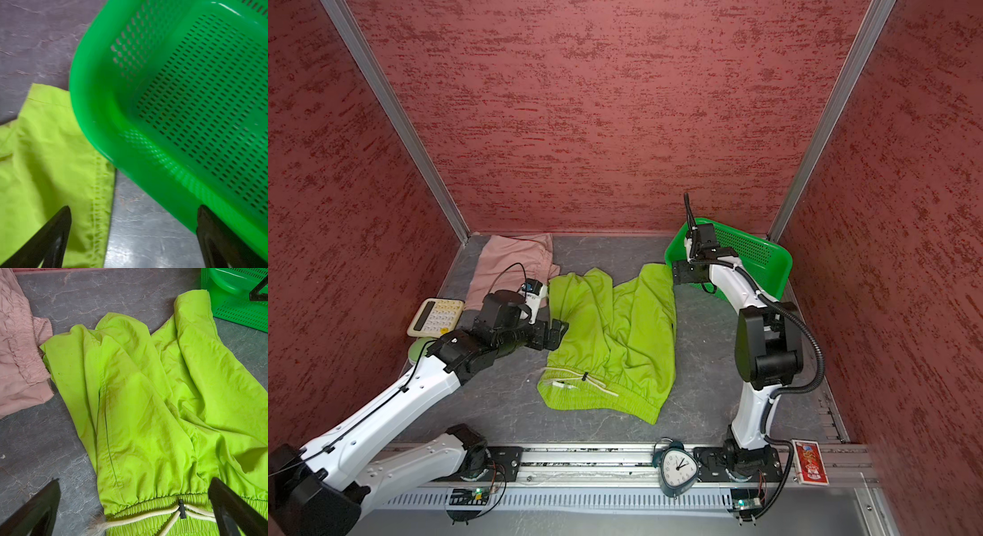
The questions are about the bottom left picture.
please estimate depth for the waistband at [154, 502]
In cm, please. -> Looks like 23.1 cm.
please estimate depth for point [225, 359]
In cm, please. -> Looks like 32.4 cm.
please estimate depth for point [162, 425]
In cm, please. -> Looks like 26.2 cm.
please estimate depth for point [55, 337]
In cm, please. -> Looks like 27.7 cm.
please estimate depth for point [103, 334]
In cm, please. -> Looks like 28.5 cm.
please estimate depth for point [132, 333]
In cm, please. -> Looks like 31.1 cm.
